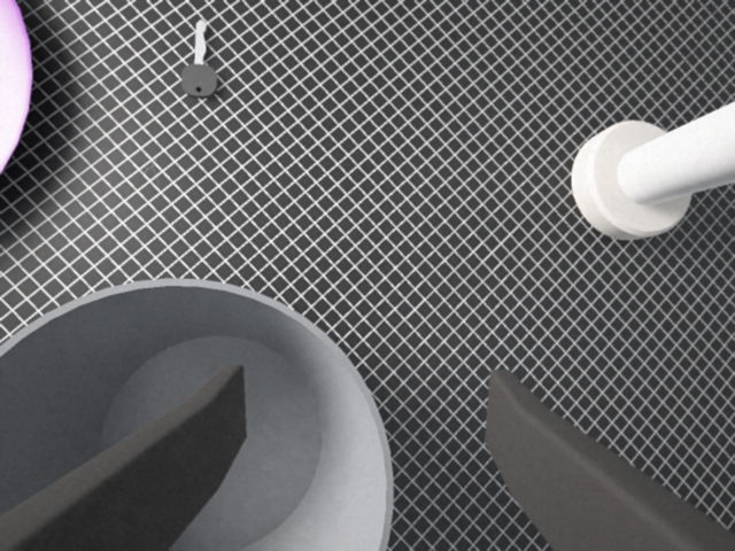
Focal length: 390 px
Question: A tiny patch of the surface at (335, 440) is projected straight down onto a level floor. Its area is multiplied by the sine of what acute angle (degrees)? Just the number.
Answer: 20

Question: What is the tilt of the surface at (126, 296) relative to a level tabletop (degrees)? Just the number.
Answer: 72

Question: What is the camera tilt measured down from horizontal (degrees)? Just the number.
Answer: 80

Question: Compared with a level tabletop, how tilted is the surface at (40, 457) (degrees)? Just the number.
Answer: 71

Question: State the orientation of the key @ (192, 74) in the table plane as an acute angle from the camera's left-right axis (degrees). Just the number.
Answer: 90

